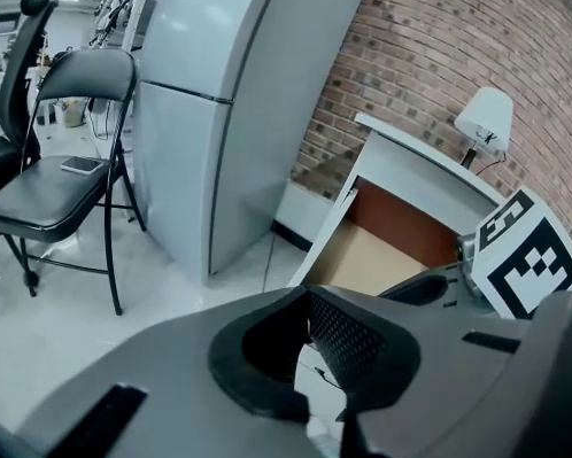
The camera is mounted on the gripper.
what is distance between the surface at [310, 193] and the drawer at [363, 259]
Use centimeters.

Approx. 61.5 cm

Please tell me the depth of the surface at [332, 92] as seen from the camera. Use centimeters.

Approx. 62.6 cm

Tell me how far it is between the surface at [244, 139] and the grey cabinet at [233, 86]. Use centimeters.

Approx. 14.8 cm

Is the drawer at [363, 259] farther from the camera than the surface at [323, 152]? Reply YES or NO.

NO

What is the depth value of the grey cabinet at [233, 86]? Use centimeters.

Approx. 28.4 cm

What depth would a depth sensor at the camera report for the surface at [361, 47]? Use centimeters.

Approx. 46.6 cm

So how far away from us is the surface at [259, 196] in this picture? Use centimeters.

Approx. 69.9 cm

